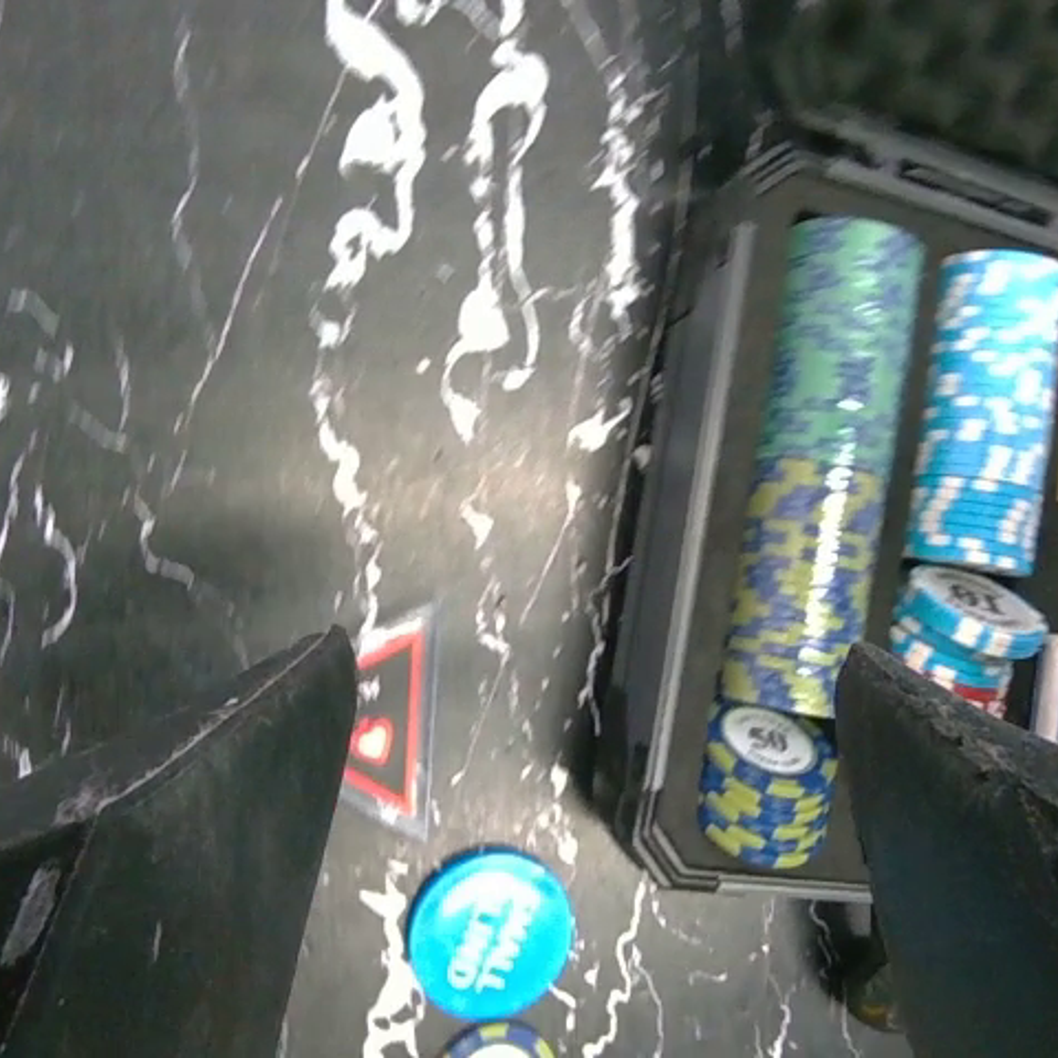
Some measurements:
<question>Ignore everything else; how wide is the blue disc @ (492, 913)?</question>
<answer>~5.0 cm</answer>
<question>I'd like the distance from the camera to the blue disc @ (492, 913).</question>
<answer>~28.6 cm</answer>
